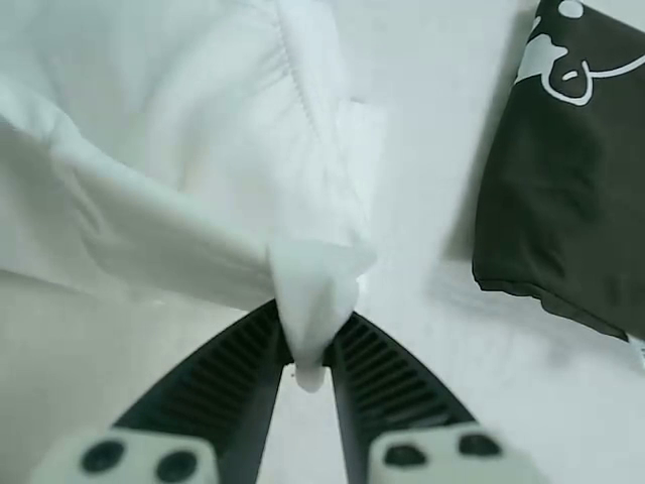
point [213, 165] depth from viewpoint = 195 mm
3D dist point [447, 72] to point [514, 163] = 57 mm
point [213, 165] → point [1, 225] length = 90 mm
